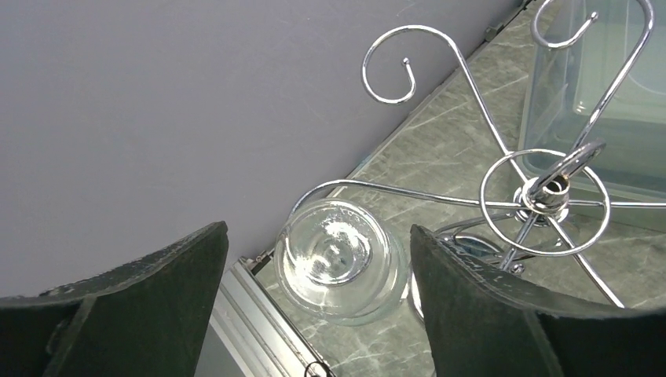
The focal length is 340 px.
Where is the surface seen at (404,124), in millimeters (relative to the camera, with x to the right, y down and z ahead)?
(122, -112, 575)

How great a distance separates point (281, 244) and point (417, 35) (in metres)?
0.414

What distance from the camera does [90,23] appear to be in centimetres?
21.2

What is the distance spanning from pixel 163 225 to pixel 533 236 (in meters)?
0.465

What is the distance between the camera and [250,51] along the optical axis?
30.3 cm

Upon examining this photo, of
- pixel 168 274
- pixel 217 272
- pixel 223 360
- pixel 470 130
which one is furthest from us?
pixel 470 130

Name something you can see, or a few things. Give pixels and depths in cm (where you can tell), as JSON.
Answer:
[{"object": "glass", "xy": [339, 259]}, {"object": "chrome rack", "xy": [542, 192], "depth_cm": 15.1}]

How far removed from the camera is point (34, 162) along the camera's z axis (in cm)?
23.9

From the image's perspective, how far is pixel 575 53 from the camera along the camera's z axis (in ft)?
1.079

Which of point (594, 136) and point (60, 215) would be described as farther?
point (594, 136)

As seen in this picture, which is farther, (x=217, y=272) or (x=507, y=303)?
(x=217, y=272)

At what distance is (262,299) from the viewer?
0.503m

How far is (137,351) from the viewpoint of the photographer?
8.2cm

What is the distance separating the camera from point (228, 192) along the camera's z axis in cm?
40.7

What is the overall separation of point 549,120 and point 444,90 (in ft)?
0.869

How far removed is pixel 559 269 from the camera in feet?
1.423

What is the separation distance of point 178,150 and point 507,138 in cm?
46.2

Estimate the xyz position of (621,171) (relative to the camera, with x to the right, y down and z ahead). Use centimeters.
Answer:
(29.0, -1.9, 33.6)
